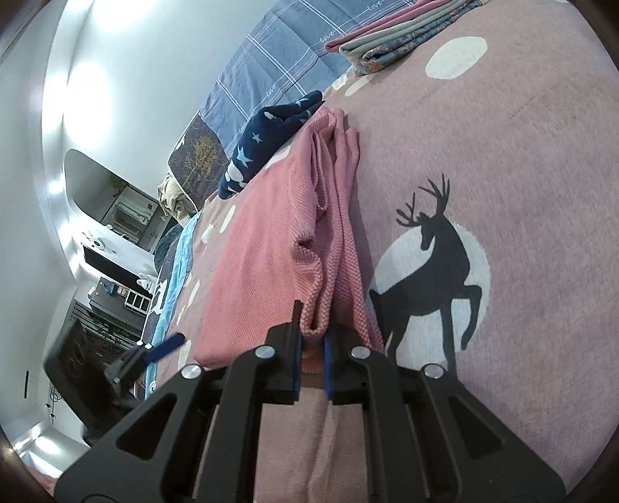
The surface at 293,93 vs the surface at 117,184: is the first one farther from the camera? No
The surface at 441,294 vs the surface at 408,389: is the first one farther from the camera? Yes
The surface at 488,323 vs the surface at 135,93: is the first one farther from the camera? No
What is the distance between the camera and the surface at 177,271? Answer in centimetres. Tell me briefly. Around 84.3 centimeters.
